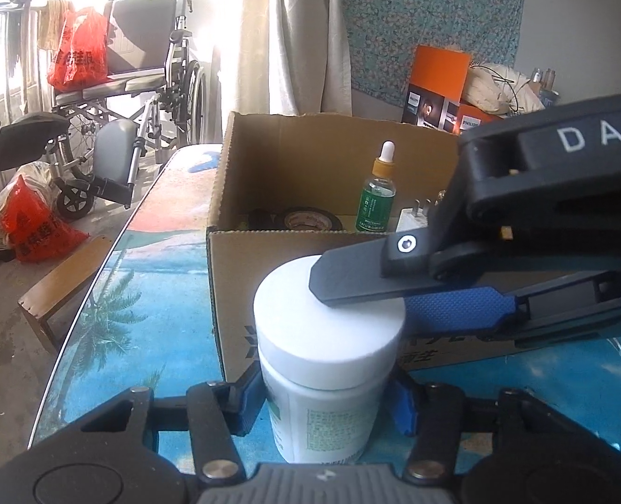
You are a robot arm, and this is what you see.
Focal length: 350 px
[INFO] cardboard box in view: true
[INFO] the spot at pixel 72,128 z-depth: 126 cm
